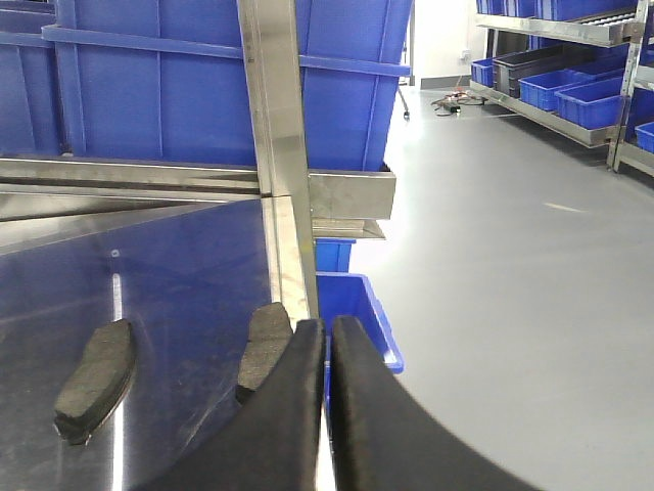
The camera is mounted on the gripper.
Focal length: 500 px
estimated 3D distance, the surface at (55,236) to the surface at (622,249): 217.6 centimeters
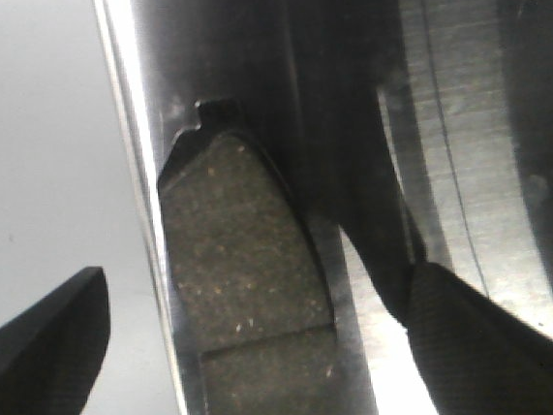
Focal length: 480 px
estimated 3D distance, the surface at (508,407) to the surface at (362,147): 6.8 centimeters
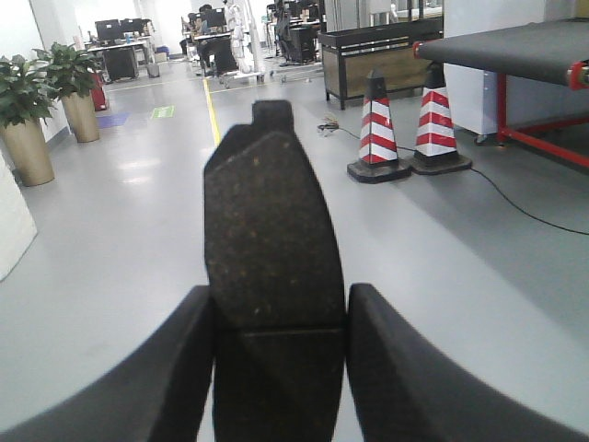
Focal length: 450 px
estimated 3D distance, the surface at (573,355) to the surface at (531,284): 37.0 centimeters
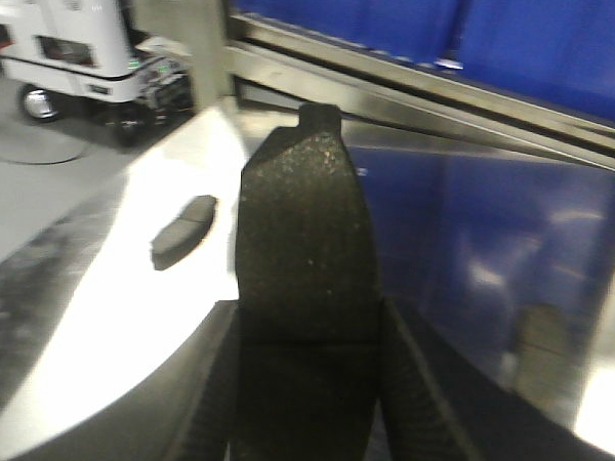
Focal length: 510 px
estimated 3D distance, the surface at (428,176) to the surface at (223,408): 52.1 centimeters
